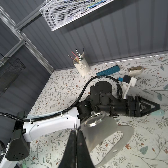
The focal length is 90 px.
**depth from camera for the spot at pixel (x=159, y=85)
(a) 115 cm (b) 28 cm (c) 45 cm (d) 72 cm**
c

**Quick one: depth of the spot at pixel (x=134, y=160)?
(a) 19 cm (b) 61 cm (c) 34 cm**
c

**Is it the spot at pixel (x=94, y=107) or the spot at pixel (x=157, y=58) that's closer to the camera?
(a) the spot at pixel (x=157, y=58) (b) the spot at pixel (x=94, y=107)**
b

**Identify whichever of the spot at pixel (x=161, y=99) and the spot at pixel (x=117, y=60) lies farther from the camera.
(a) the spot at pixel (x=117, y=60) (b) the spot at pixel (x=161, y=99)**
a

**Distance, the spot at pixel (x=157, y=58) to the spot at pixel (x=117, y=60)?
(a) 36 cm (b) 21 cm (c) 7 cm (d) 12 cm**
b

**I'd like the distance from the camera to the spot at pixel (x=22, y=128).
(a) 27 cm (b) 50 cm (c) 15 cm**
a

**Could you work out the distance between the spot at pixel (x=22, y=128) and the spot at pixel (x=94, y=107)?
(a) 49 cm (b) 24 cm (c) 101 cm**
b

